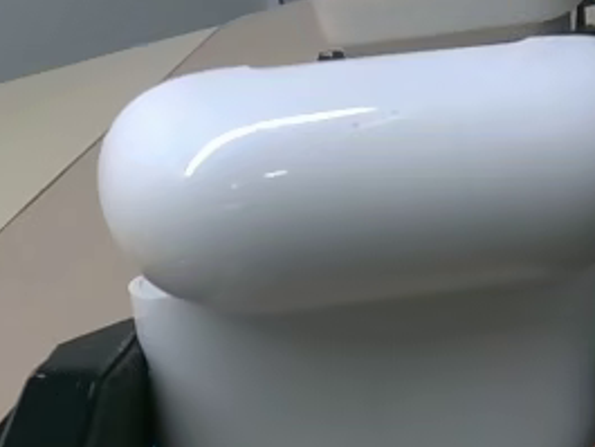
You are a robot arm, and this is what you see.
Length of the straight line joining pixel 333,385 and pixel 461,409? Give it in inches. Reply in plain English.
Approximately 0.5 inches.
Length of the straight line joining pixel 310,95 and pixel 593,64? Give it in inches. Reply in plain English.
Approximately 0.9 inches.
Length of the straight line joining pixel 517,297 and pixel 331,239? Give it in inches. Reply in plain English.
Approximately 0.9 inches.
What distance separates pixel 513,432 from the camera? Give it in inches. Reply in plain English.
I'd say 3.4 inches.
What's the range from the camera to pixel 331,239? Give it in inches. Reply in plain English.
The camera is 2.8 inches from pixel 331,239.
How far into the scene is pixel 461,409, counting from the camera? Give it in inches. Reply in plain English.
Somewhere near 3.4 inches.
